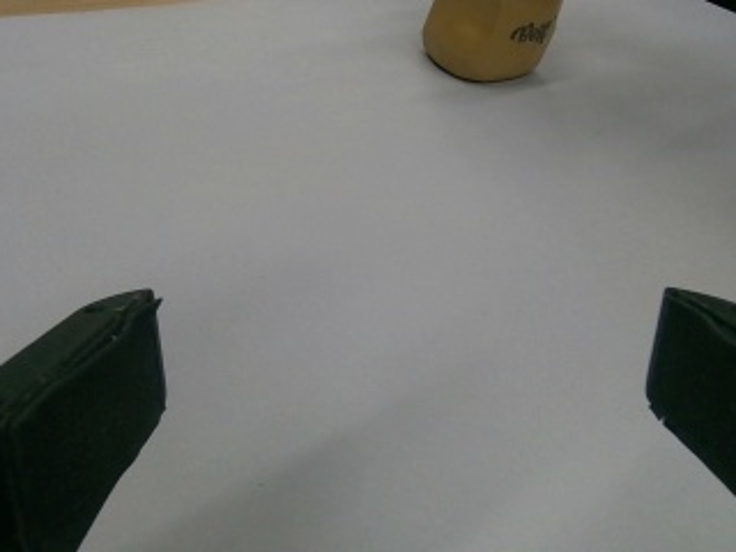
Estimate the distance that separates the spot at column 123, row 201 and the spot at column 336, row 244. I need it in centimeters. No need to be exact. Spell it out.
nine centimetres

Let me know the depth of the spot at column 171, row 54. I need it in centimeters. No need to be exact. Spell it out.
thirty centimetres

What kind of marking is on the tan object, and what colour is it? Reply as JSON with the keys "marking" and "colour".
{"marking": "script-style lettering", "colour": "black"}

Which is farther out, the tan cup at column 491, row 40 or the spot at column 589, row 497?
the tan cup at column 491, row 40

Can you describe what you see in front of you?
I see a mostly bare, pale grey-white surface with soft shadows across it. A tan object with dark lettering stands near the top, partly cut off by the edge of the view. My two dark gripper fingers show at the left and right sides.

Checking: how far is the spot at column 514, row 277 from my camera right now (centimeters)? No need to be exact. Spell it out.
twenty-one centimetres

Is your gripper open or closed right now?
It's open.

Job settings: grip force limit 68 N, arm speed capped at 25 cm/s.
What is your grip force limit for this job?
68 N

